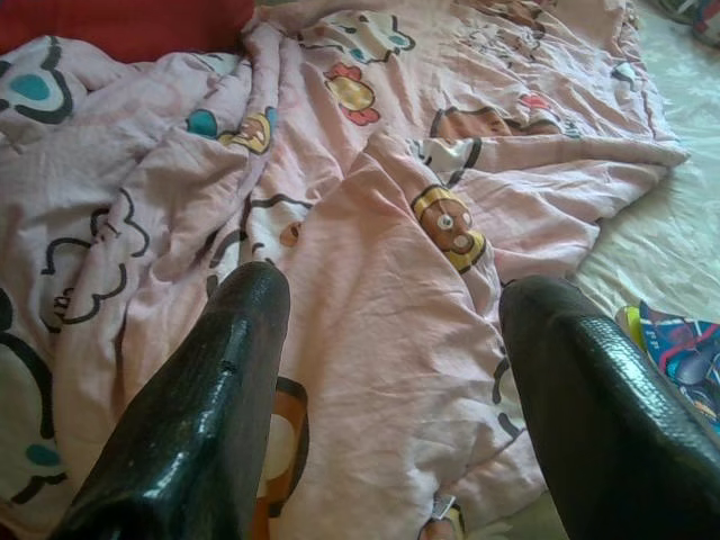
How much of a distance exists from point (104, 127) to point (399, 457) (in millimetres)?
356

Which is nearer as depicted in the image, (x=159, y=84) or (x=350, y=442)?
(x=350, y=442)

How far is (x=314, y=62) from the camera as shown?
2.238 ft

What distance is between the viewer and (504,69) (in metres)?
0.753

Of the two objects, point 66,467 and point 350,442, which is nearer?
point 350,442

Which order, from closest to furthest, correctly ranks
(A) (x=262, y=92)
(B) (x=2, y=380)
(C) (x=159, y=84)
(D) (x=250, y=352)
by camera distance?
(D) (x=250, y=352)
(B) (x=2, y=380)
(C) (x=159, y=84)
(A) (x=262, y=92)

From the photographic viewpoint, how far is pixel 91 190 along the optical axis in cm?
36.5

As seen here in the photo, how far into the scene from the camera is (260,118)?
48.9 centimetres

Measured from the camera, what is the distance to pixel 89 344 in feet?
1.110

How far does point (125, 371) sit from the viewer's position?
335 mm

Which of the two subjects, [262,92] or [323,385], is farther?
[262,92]

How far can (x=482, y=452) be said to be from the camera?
330 millimetres

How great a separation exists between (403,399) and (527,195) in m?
0.278

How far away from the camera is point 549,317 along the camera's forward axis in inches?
3.18

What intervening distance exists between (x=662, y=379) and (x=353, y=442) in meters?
0.259

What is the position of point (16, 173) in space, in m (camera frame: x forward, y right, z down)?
(0.343, -0.263, -0.071)

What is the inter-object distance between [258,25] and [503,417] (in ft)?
2.322

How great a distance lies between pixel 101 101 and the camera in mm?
401

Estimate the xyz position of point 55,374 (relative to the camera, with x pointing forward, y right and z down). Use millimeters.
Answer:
(337, -229, 79)

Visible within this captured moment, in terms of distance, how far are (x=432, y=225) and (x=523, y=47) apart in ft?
2.101

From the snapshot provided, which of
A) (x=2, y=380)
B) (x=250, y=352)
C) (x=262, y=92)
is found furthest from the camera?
(x=262, y=92)

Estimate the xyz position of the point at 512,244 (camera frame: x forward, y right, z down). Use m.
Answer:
(0.443, 0.145, -0.022)

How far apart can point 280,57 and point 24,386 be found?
0.520m
